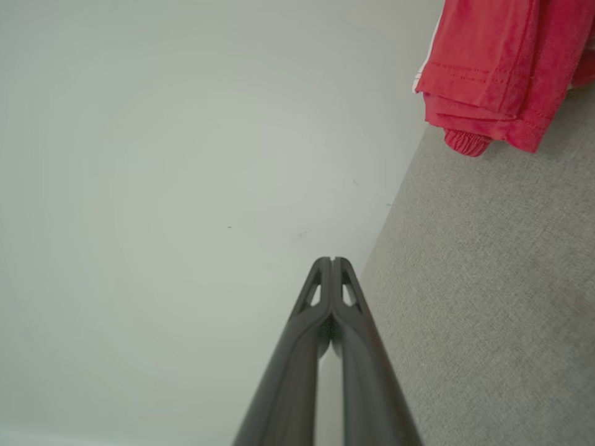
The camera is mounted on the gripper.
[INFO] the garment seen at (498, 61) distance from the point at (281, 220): 31 centimeters
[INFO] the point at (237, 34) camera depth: 33 centimeters
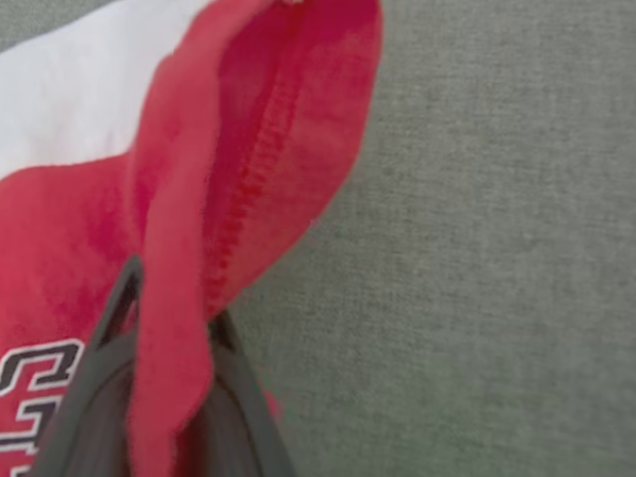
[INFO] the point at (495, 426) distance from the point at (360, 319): 4 centimeters
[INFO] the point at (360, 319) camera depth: 14 centimeters
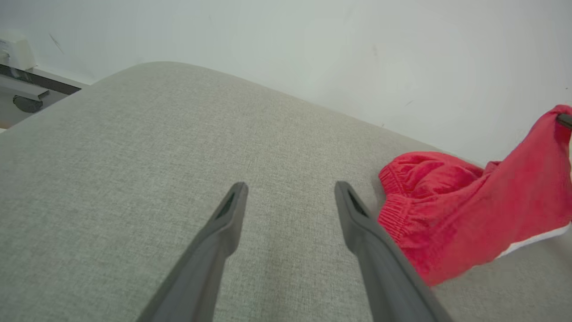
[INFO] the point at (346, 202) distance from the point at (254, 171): 13 centimeters
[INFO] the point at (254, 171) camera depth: 21 centimeters
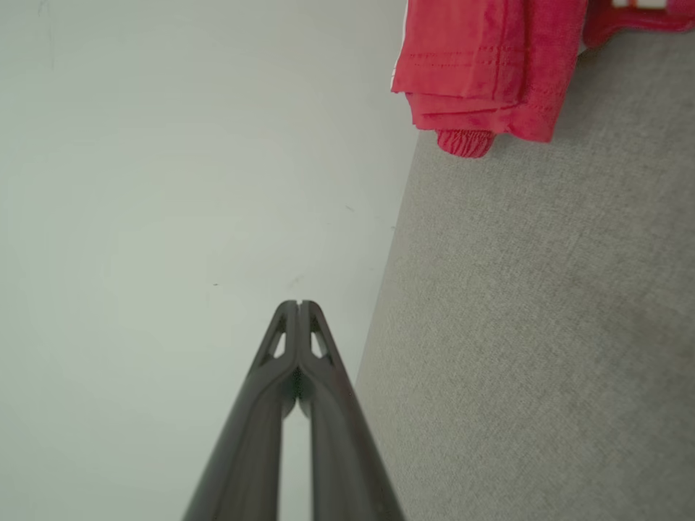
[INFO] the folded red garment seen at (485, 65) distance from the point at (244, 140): 27 centimeters
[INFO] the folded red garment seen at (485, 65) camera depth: 11 centimeters
